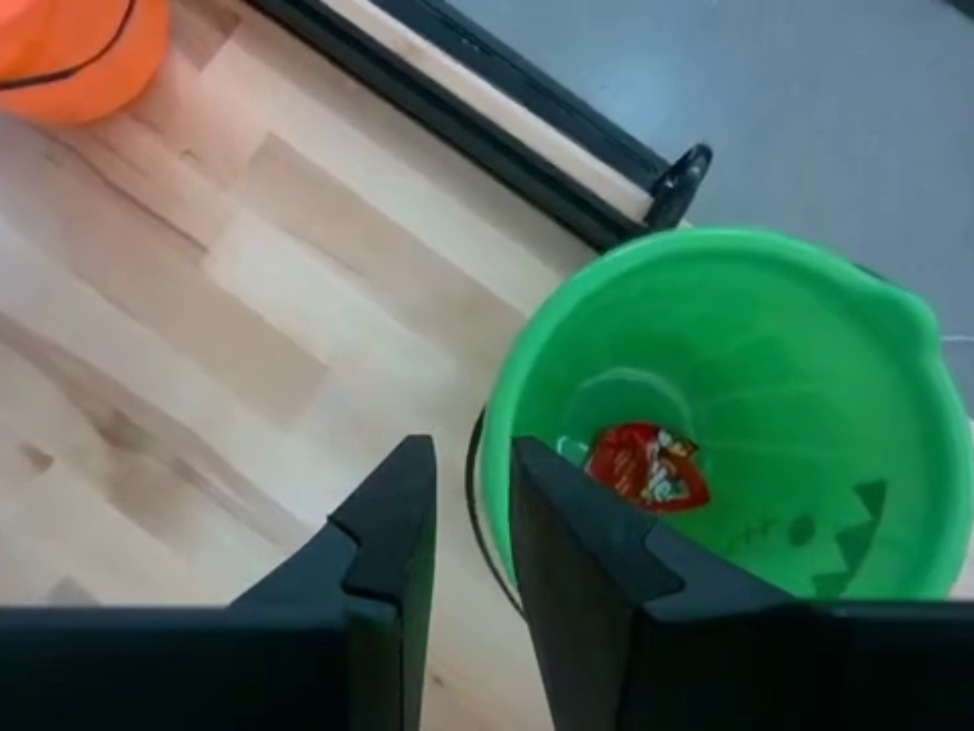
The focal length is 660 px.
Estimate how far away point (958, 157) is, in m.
1.223
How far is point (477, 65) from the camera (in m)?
0.396
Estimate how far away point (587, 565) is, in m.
0.072
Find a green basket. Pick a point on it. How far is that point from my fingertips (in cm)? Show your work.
Where the fingertips would meet: at (487, 473), depth: about 10.9 cm
Green basket: at (725, 336), depth: about 30.2 cm
Ahead = object depth - fingertip depth = 30.2 - 10.9 = 19.3 cm
Right of the fingertips: about 12.8 cm
Down from the fingertips: about -3.0 cm
Distance = sqrt(ahead^2 + right^2 + down^2) = sqrt(19.3^2 + 12.8^2 + (-3.0)^2) = 23.4 cm
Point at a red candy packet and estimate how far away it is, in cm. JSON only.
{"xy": [644, 457], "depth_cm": 32.1}
